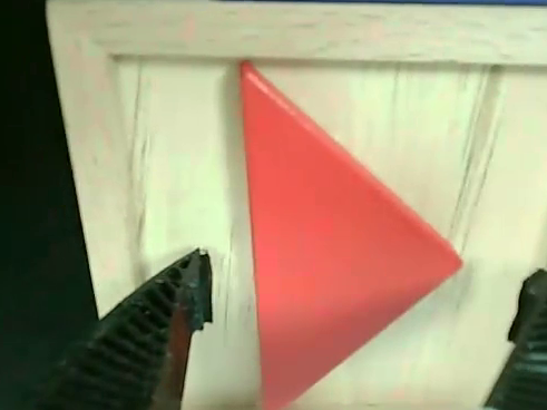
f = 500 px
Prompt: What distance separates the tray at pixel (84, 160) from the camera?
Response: About 11.0 centimetres.

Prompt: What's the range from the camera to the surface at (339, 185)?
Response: About 11.9 centimetres.

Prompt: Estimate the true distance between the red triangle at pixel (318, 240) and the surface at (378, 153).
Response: About 2.5 centimetres.

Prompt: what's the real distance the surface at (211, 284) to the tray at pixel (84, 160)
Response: About 4.2 centimetres.

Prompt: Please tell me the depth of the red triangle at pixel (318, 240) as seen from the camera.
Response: About 12.5 centimetres.

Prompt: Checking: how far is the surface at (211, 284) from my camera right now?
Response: About 12.5 centimetres.

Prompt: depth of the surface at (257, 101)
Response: About 10.7 centimetres.

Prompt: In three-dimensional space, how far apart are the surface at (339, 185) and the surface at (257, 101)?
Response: About 2.8 centimetres.

